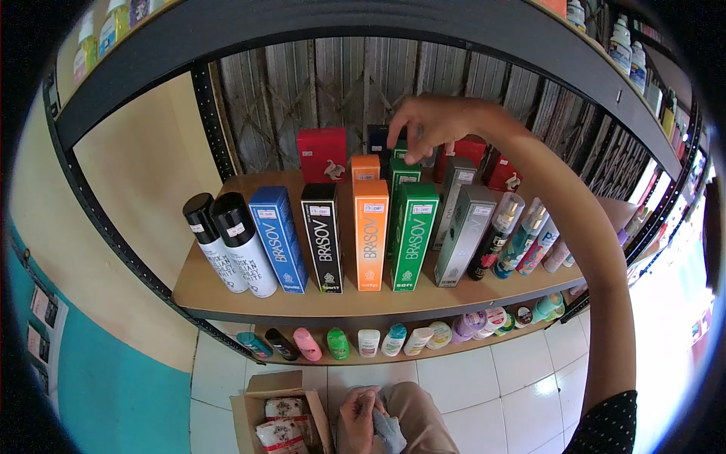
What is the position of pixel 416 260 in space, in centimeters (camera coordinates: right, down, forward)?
(7.0, 3.4, 30.9)

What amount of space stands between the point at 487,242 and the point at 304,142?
0.40 meters

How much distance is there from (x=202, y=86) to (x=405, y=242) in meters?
0.55

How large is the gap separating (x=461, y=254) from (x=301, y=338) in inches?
16.73

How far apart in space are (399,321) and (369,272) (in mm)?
279

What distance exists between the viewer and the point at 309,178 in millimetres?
517

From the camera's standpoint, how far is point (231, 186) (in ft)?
1.84

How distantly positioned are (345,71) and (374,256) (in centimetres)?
64.6

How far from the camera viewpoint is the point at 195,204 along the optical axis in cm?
22.9

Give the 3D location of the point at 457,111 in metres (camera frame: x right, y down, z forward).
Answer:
(0.085, -0.113, 0.179)

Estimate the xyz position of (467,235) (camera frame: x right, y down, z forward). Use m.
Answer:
(0.130, 0.000, 0.274)

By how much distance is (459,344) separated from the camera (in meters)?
0.66

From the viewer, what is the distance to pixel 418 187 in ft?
0.78

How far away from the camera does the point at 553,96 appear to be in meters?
0.51

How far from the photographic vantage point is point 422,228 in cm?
26.5

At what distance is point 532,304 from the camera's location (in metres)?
0.66

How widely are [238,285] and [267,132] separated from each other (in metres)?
0.55

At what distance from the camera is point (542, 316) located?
0.63 m
